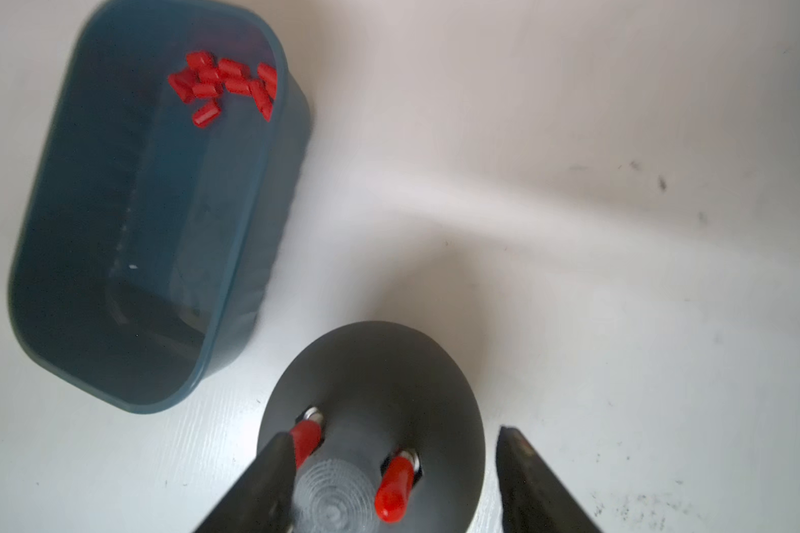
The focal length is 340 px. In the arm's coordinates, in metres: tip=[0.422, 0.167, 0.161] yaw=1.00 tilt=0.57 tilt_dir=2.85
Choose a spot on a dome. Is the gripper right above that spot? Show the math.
Dome: pixel (448, 382)
Spot straight below the gripper: (414, 392)
Gap right in the image ≈ 0.015 m
Gap up in the image ≈ 0.001 m
Image right, in the arm's axes = (cos(yaw), sin(yaw)) = (cos(1.00), sin(1.00)) = (0.540, 0.841)
Image up, in the arm's axes = (-sin(yaw), cos(yaw)) = (-0.841, 0.540)
Move = gap right × image right + gap up × image up = 0.015 × (0.540, 0.841) + 0.001 × (-0.841, 0.540) = (0.007, 0.013) m
New position = tip + move = (0.422, 0.167) + (0.007, 0.013) = (0.429, 0.180) m
Distance to move = √(0.007² + 0.013²) = 0.015 m
Lined up (within 0.02 m)? 0.015 < 0.02, so yes
